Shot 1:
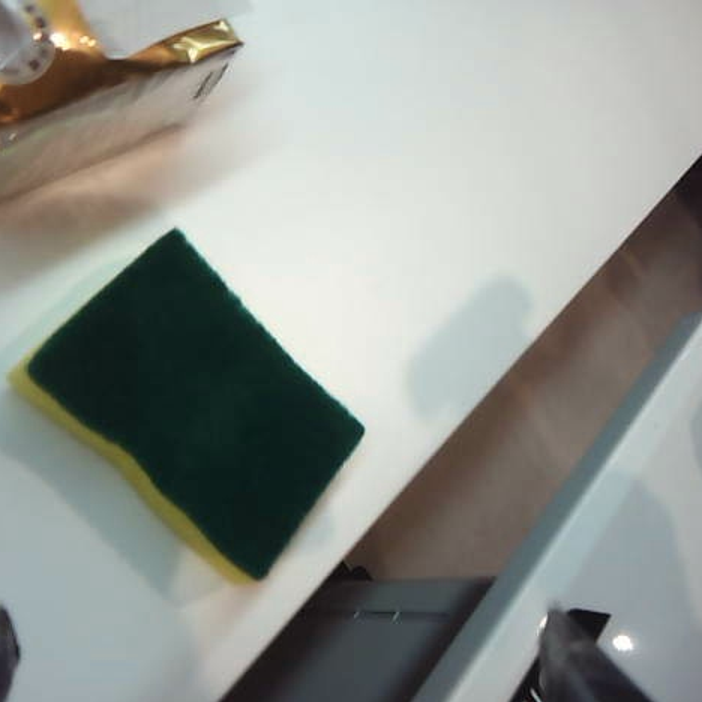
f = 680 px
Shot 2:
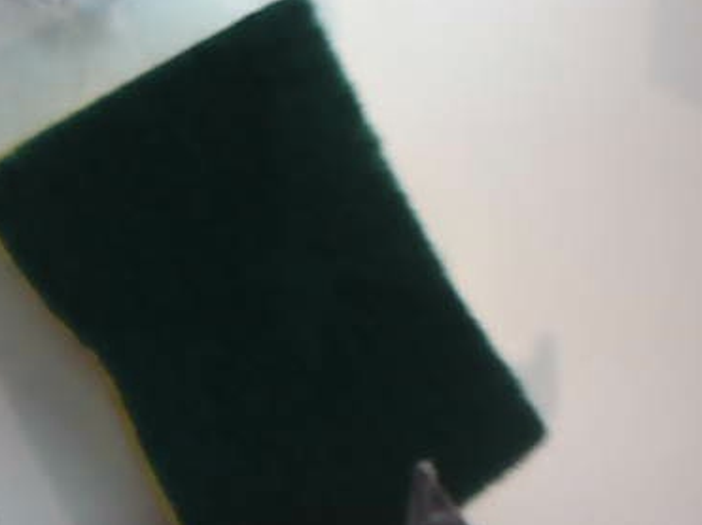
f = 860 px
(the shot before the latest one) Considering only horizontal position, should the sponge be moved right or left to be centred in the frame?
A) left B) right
B
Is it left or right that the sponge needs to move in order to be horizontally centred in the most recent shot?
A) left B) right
B
